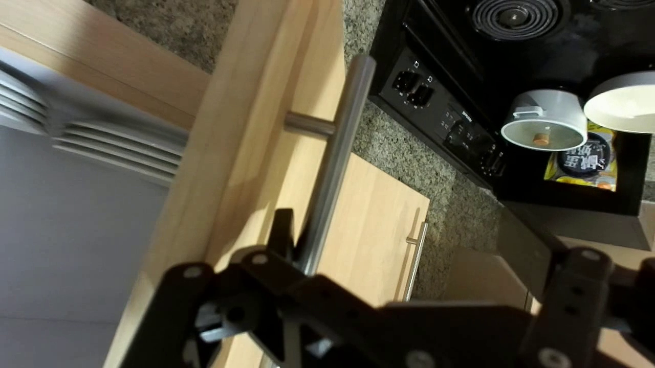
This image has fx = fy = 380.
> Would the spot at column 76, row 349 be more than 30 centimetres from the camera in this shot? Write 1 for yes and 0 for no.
1
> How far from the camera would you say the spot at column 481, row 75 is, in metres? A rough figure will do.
Close to 1.17 metres.
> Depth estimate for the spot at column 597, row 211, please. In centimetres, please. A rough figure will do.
Approximately 123 centimetres.
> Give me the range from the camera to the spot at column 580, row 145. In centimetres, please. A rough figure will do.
It's roughly 129 centimetres from the lens.
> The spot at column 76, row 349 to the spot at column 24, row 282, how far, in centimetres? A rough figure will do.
About 12 centimetres apart.
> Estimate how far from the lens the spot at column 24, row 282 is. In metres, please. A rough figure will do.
The spot at column 24, row 282 sits about 0.50 metres away.
